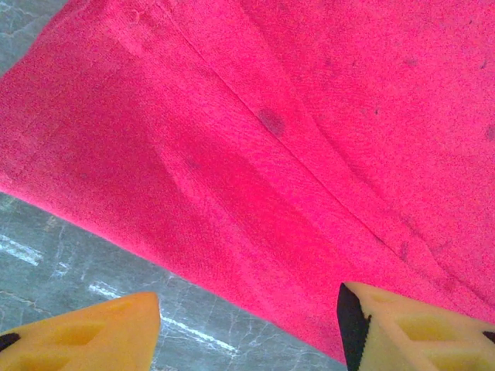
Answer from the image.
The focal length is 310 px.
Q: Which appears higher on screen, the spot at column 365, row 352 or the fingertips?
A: The fingertips.
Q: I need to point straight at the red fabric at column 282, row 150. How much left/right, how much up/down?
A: 0.7 inches to the right, then 0.8 inches up.
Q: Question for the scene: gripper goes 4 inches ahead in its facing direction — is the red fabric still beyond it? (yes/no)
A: No.
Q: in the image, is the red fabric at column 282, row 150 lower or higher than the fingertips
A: Higher.
